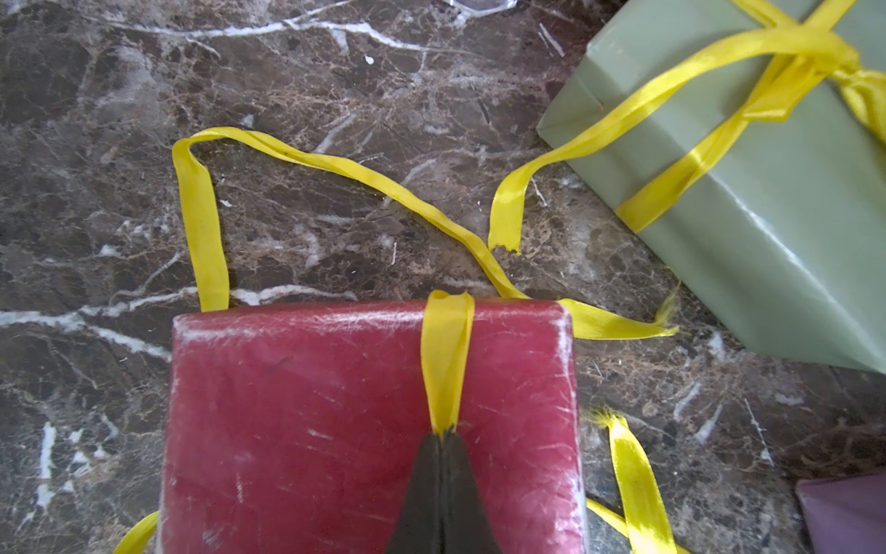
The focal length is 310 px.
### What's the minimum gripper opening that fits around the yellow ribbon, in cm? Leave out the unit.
1.4

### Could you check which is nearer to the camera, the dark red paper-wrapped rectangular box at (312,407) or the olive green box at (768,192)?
dark red paper-wrapped rectangular box

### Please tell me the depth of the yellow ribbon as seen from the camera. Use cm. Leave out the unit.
9.8

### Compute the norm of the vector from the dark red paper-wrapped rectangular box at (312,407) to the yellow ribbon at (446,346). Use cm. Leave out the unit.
4.5

